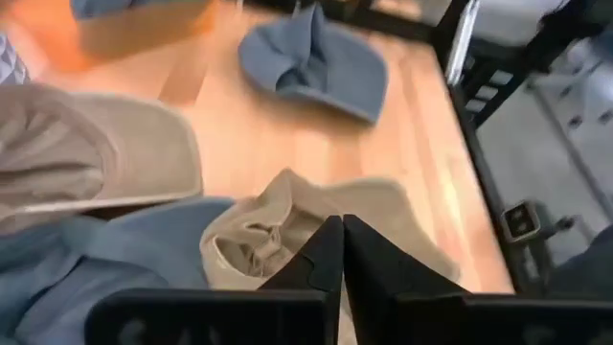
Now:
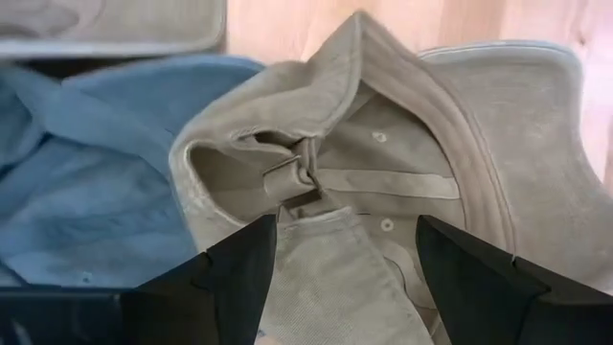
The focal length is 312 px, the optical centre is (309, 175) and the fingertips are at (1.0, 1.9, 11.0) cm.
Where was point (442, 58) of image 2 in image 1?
[335, 188]
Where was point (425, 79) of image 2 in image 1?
[326, 199]
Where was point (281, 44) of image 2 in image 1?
[240, 188]
